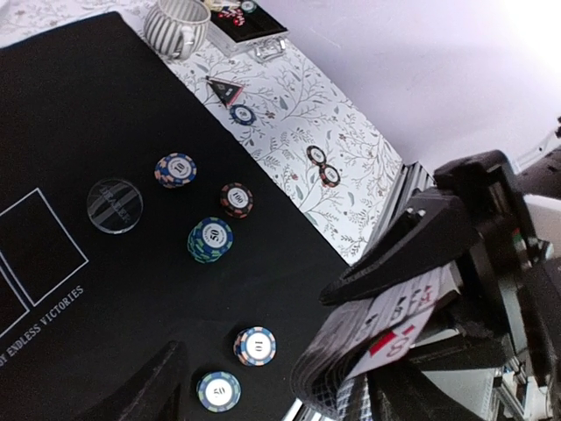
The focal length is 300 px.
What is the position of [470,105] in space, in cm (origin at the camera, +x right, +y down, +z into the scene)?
(43.8, -22.9, 55.7)

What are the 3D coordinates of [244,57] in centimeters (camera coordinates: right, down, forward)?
(-6.0, -27.6, 50.6)

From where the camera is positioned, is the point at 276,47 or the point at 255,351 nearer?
the point at 255,351

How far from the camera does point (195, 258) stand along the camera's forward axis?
30.1 centimetres

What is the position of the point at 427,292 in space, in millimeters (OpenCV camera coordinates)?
(54, 31, 95)

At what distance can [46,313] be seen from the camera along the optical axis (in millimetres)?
199

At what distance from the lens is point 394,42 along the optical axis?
1.875 feet

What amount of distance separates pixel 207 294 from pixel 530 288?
276 mm

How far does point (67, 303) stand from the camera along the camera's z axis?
0.700 ft

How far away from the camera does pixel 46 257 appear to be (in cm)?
21.9

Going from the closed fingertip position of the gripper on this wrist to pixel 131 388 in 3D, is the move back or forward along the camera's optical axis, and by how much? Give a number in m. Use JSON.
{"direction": "back", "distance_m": 0.032}

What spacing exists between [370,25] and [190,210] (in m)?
0.57

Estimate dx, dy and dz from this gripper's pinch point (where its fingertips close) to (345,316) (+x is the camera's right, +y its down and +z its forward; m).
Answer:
(0.028, -0.006, 0.023)

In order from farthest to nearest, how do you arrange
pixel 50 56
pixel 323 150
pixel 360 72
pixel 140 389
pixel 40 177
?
1. pixel 360 72
2. pixel 323 150
3. pixel 50 56
4. pixel 40 177
5. pixel 140 389

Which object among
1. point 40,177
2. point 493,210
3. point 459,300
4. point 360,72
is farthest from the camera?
point 360,72

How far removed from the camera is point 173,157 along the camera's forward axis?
32.3cm

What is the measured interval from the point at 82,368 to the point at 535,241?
0.32 meters

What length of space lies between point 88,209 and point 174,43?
265 millimetres

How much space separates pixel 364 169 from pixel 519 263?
0.47 meters

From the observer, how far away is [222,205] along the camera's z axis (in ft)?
1.12

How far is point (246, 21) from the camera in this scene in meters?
0.56

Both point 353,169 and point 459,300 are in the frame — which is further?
point 353,169

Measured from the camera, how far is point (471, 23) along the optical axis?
17.87 inches

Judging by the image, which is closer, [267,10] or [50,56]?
[50,56]

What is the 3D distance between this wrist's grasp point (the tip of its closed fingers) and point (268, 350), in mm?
209

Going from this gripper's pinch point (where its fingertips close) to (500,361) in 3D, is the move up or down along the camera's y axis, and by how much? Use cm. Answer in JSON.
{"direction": "down", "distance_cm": 1.8}

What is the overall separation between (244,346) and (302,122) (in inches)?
14.87
